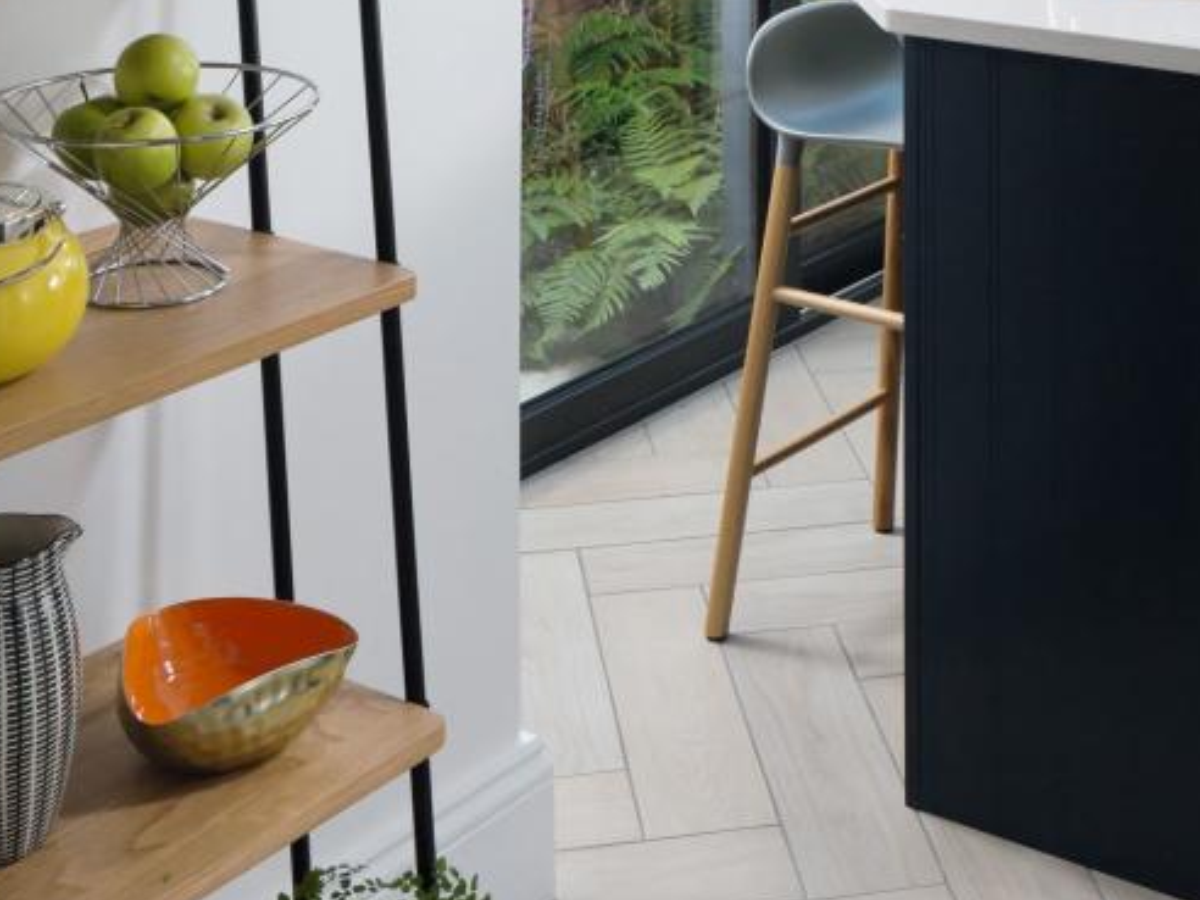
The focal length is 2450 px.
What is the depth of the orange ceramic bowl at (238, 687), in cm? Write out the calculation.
Edges: (121, 653), (354, 653)
Physical span: about 18.9 cm
Apparent span = 354 - 121 = 233 px
Distance = focal length * physical span / apparent span = 2450 * 18.9 / 233 = 198.7 cm
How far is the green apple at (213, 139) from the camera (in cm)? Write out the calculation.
Edges: (210, 94), (210, 182)
Physical span: about 6.8 cm
Apparent span = 182 - 94 = 88 px
Distance = focal length * physical span / apparent span = 2450 * 6.8 / 88 = 189.3 cm
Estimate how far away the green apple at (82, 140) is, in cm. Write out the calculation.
Edges: (103, 96), (76, 173)
Physical span: about 6.1 cm
Apparent span = sqrt((103 - 76)^2 + (173 - 96)^2) = 82 px
Distance = focal length * physical span / apparent span = 2450 * 6.1 / 82 = 182.3 cm
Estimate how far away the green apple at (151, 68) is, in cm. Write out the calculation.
Edges: (112, 73), (201, 73)
Physical span: about 6.8 cm
Apparent span = 201 - 112 = 89 px
Distance = focal length * physical span / apparent span = 2450 * 6.8 / 89 = 187.2 cm
